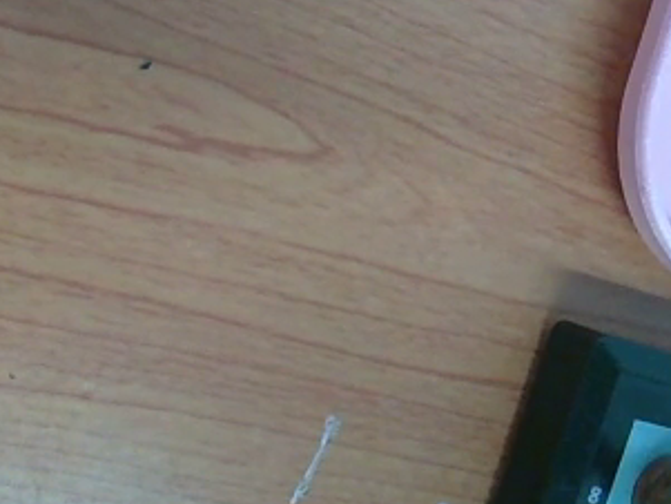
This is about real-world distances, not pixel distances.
How far from the point at x=429, y=328 is the point at x=348, y=259?
About 0.023 meters.
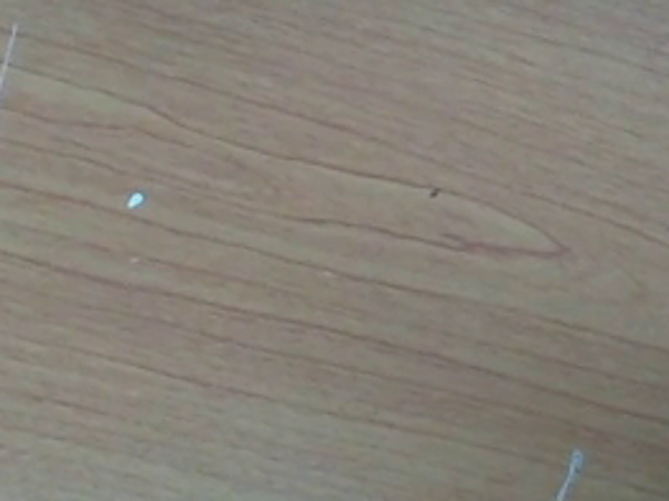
How far from the point at x=36, y=80 is the point at x=176, y=359?
About 0.076 meters.
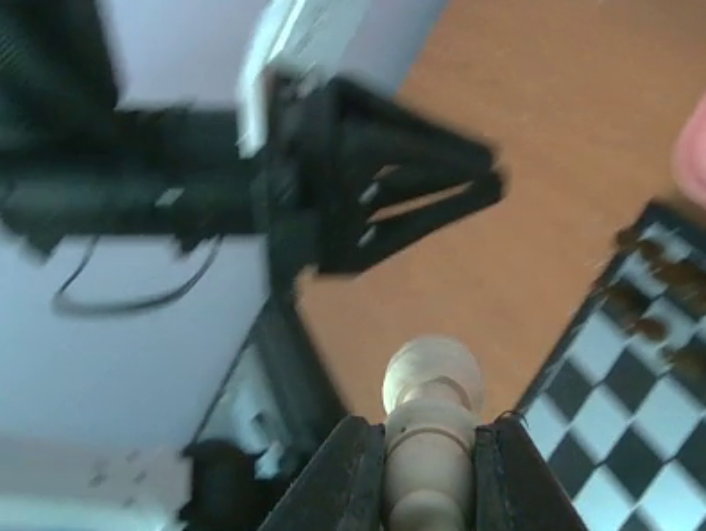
How far from the point at x=113, y=311 is the point at x=92, y=101?
About 0.622 meters.
